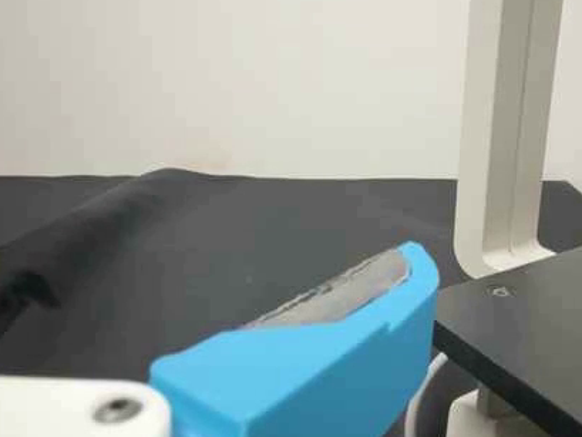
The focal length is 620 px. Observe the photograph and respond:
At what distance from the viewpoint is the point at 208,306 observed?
0.690 m

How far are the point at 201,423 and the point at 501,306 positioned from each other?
0.682 ft

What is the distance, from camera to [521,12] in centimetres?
27.7

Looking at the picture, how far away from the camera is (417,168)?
41.74 inches

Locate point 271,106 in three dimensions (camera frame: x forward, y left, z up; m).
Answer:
(1.062, 0.034, 0.194)

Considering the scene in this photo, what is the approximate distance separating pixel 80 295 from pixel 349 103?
0.539m

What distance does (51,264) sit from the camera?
2.431 feet

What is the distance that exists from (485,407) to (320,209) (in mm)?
680

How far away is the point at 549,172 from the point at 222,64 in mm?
576

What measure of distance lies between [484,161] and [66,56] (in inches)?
37.30

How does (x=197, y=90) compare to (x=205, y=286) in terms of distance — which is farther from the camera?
(x=197, y=90)

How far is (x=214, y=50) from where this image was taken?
1042 mm

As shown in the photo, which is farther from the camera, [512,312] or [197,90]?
[197,90]

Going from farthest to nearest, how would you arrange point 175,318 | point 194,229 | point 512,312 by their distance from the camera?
point 194,229, point 175,318, point 512,312

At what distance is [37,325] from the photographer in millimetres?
657

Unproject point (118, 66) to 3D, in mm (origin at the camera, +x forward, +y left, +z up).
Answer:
(1078, 292, 261)

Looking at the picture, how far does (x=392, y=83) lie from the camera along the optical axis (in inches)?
39.90

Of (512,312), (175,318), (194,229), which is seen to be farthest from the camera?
(194,229)

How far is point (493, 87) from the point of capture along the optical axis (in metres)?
0.287

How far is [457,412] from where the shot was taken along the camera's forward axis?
30.6cm

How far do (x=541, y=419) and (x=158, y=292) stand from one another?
0.566 m

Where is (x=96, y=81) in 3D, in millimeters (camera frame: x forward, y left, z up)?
(1094, 333, 237)

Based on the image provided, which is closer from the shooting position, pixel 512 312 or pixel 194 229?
pixel 512 312
